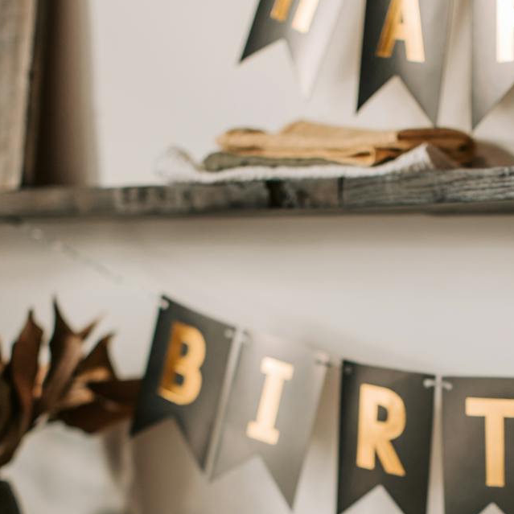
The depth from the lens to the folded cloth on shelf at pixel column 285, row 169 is 1.63 metres.
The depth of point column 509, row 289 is 1.66 metres.
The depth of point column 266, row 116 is 1.77 metres.
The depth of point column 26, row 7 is 1.90 metres.
